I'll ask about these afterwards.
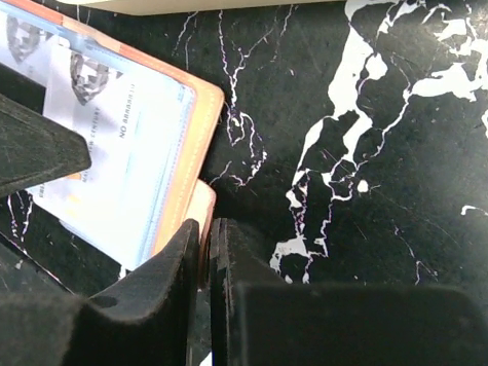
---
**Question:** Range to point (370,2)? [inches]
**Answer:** around 5.5 inches

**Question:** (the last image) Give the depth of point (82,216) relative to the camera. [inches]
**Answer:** around 8.0 inches

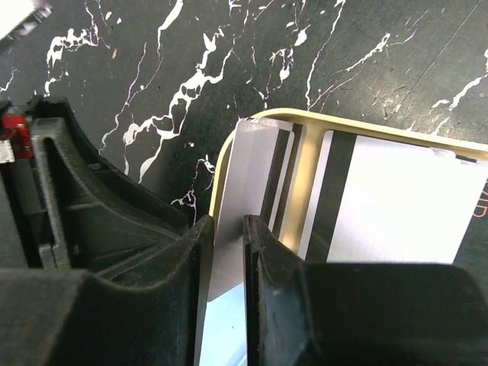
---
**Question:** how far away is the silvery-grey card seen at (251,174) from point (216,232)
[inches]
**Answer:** around 1.3 inches

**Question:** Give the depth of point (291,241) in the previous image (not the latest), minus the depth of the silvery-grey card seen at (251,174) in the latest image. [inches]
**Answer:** 1.0 inches

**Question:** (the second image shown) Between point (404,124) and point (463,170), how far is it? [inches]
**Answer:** around 1.5 inches

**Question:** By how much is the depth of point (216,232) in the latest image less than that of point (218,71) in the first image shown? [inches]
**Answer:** 1.3 inches

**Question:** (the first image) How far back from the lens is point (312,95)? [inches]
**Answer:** around 6.1 inches

